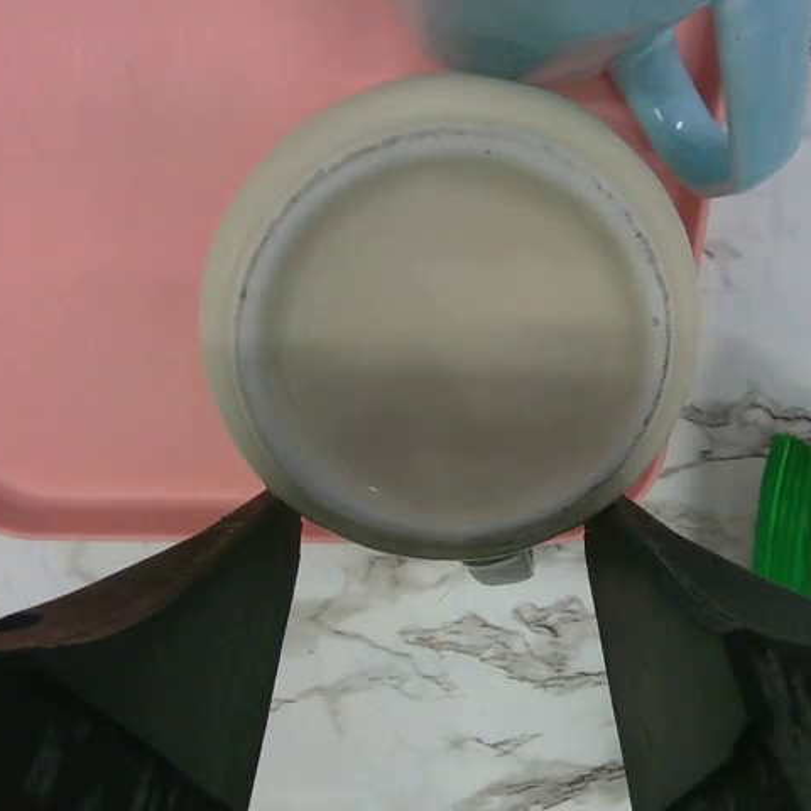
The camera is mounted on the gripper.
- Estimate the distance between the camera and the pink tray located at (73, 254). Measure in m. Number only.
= 0.177
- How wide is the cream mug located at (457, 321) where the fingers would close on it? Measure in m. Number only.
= 0.079
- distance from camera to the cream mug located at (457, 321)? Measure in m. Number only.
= 0.105
